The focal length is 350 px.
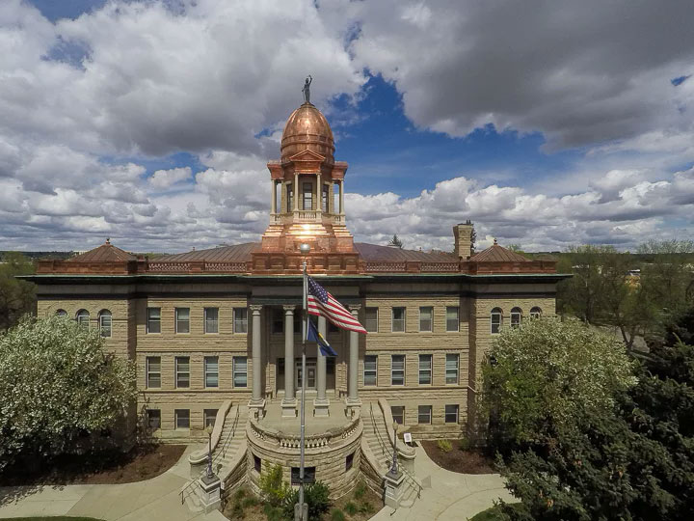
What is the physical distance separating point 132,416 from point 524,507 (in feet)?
70.6

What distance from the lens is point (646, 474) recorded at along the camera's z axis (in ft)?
32.4

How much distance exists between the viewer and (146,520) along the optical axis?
571 inches

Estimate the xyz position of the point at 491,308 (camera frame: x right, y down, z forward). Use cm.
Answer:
(907, 311, 2363)

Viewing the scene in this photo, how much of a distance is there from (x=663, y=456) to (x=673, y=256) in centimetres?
4334

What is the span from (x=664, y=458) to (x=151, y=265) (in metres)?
24.7

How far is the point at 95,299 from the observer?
20.0m

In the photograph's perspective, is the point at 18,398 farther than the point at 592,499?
Yes

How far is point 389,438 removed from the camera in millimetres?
20901

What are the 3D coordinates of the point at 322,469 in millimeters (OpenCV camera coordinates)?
(-1315, 10223, 16920)

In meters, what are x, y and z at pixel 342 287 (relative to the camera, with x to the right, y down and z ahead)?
(-0.42, 1.72, 21.46)

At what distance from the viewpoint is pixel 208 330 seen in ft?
73.0

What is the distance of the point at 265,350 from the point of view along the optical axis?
74.0ft

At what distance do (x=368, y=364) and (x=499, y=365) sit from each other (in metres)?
7.86

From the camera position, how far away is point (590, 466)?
1046cm

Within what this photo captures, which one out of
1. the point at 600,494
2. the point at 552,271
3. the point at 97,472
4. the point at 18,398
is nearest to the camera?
the point at 600,494

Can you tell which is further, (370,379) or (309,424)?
(370,379)

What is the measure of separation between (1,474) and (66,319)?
8.48 m

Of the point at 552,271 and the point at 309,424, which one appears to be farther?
the point at 552,271

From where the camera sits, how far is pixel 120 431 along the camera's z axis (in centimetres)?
2014

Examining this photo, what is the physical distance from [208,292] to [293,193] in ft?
32.3

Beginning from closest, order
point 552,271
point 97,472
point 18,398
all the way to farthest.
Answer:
1. point 18,398
2. point 97,472
3. point 552,271

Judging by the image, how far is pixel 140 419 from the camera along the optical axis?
2111 cm
